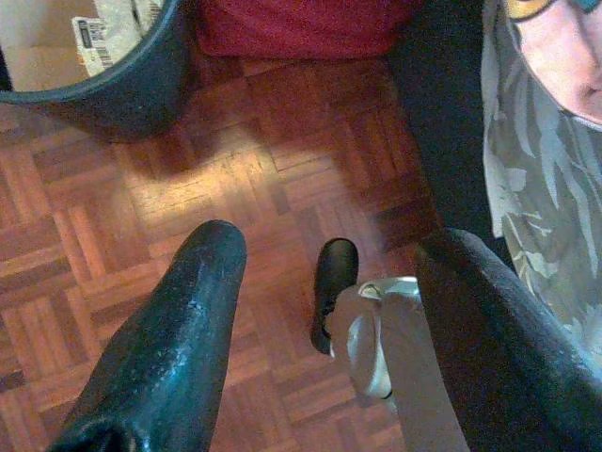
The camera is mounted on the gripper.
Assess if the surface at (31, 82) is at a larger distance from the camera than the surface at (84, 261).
No
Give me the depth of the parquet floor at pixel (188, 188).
66.2 cm
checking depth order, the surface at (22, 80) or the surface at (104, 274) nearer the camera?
The surface at (22, 80)
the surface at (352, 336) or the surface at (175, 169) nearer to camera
The surface at (352, 336)
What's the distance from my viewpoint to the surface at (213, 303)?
7.1 cm
